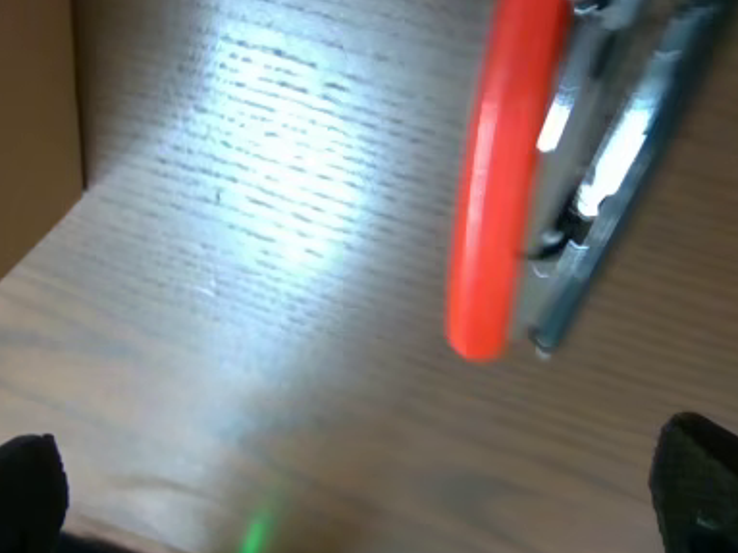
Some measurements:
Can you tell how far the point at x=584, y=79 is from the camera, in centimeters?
approx. 12.4 cm
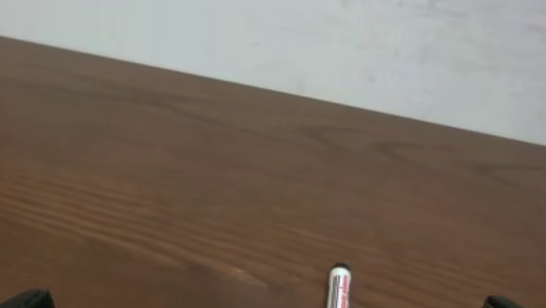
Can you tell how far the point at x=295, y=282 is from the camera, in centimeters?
approx. 33.4 cm
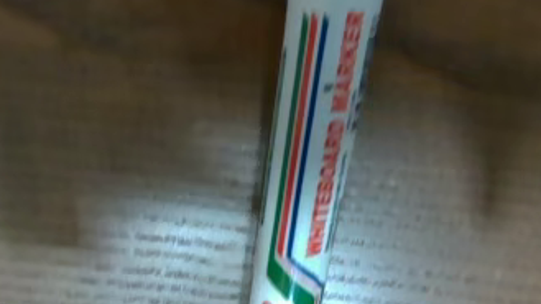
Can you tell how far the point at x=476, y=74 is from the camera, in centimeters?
approx. 10.5 cm
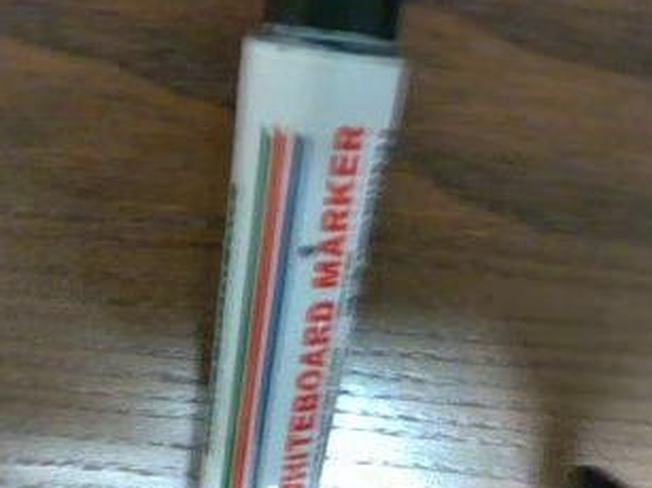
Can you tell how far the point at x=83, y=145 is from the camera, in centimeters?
approx. 7.8 cm
